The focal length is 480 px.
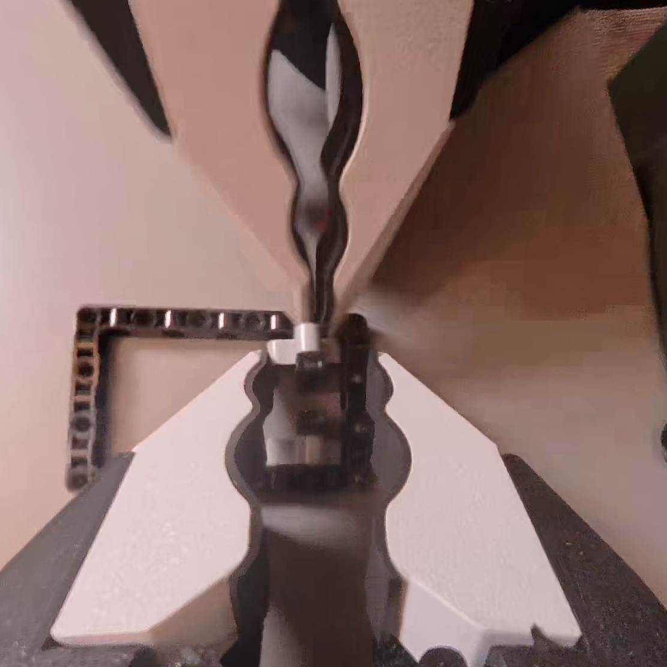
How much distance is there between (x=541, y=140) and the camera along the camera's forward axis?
19.5cm

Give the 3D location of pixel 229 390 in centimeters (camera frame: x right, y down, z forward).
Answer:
(-2.5, 1.5, 11.2)

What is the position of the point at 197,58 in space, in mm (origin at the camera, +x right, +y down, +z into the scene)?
(-24, -46, 92)

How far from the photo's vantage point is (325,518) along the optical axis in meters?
0.15

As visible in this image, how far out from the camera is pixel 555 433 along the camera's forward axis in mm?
165

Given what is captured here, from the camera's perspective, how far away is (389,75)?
0.332 feet

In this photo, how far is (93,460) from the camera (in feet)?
0.45

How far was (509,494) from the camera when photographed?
0.271ft

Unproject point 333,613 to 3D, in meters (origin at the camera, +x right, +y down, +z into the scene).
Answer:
(0.000, 0.088, 0.138)

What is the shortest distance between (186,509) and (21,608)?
0.03 meters

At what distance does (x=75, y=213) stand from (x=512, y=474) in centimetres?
15.1

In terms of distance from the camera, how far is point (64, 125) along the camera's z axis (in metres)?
0.17

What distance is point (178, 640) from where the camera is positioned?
58 millimetres

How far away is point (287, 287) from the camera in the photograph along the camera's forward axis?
0.13 metres
